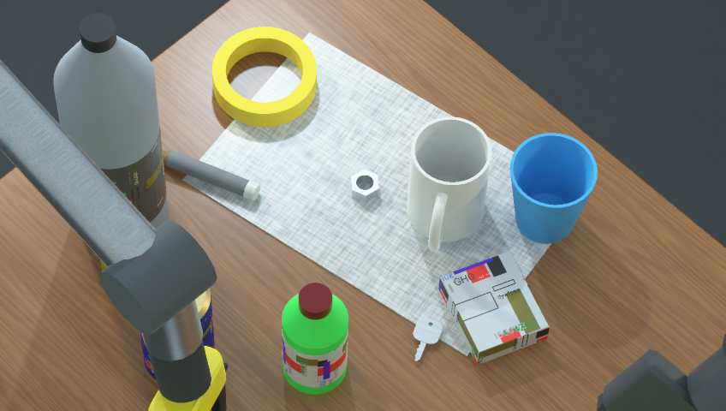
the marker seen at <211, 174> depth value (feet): 7.2
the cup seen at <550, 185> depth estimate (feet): 7.2
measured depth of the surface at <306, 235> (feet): 7.2
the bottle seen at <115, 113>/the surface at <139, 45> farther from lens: surface at <139, 45>
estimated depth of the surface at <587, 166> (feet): 7.1
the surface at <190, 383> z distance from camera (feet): 5.8
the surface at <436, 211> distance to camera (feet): 6.9
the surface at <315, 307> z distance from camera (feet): 6.6
